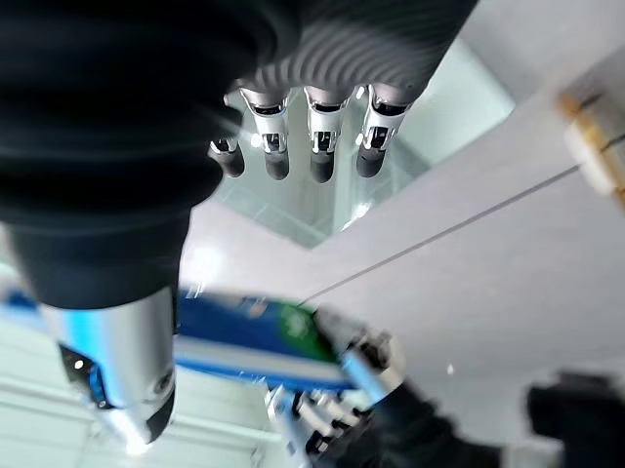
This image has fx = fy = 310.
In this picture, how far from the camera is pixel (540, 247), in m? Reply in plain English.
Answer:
Close to 0.826 m.
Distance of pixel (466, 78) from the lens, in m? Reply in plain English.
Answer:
Around 0.537 m.
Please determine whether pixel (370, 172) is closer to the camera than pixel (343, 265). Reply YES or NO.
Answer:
YES
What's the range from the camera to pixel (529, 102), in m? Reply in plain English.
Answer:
Its depth is about 0.554 m.
